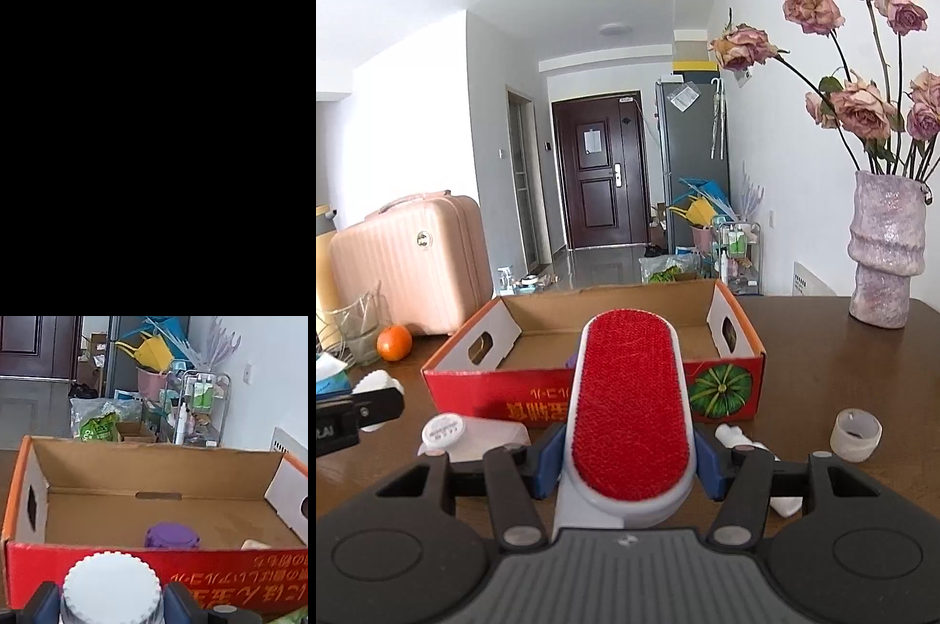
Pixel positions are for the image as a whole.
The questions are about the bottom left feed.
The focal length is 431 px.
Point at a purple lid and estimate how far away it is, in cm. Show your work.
Location: (172, 536)
Edge pixels: (145, 535), (199, 537)
Size in pixels = √((199 - 145)² + (537 - 535)²) = 54 px
True size ≈ 5.3 cm
Depth = focal length × true size / size in pixels = 431 × 5.3 / 54 = 42.3 cm
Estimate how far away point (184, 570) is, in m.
0.301
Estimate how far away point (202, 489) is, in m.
0.534
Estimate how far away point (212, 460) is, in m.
0.519
